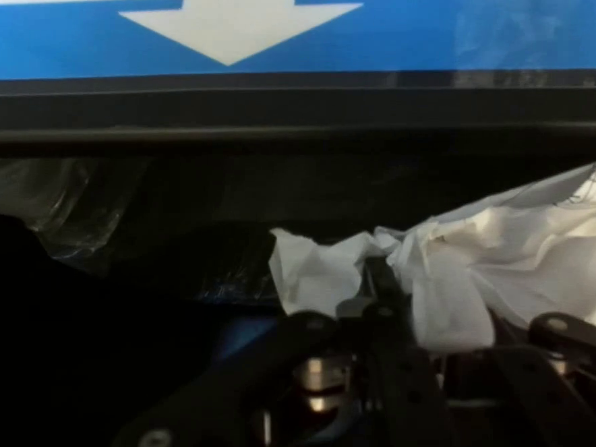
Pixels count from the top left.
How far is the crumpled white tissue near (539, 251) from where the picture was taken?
14.7 centimetres

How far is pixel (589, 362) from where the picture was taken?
10.5 centimetres

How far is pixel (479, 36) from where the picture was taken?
17.7 centimetres

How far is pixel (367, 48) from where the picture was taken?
18.1 centimetres

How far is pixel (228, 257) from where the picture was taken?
57.4 centimetres

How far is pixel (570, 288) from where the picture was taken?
14.2 centimetres

